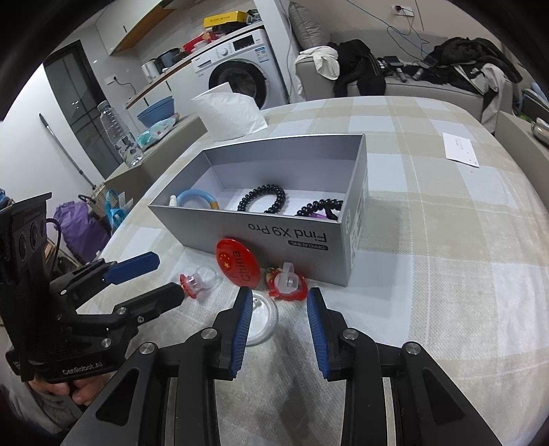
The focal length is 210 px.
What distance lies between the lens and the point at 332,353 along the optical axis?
0.067 metres

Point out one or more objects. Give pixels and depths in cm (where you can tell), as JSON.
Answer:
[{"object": "red badge", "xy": [237, 262], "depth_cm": 14.8}, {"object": "red-and-white ring", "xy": [287, 283]}]

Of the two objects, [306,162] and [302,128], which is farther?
[302,128]

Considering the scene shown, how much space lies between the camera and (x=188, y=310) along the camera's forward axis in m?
0.162

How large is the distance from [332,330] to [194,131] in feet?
2.127

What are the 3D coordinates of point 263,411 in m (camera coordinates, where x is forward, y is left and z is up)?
(0.097, 0.011, -0.106)

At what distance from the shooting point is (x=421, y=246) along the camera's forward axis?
0.137m

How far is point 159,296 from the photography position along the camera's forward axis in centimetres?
12.0

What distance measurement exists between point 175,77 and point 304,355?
199.7cm

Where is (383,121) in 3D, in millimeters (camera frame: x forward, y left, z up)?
(281, -170, 193)

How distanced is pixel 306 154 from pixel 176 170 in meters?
0.335

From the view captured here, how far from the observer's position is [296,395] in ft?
0.329

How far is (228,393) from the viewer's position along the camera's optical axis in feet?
0.358

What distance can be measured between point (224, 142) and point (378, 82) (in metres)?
0.949

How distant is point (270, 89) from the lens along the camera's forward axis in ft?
3.811

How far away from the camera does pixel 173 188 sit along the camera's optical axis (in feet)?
0.646

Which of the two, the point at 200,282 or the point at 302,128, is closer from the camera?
the point at 200,282

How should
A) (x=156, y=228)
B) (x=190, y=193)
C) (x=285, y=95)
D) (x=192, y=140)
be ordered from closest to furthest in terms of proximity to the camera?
(x=190, y=193)
(x=156, y=228)
(x=192, y=140)
(x=285, y=95)
